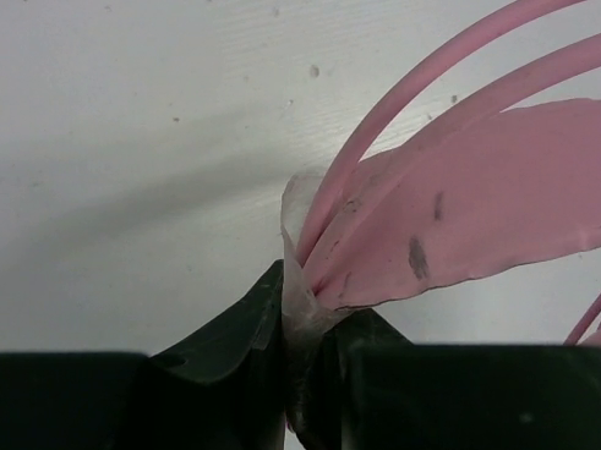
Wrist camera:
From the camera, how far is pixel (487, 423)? ~3 cm.
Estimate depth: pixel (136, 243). ~31 cm.
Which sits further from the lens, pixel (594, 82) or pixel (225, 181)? Pixel (594, 82).
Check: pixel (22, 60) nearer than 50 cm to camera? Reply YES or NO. YES.
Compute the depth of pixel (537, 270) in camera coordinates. ~38 cm.
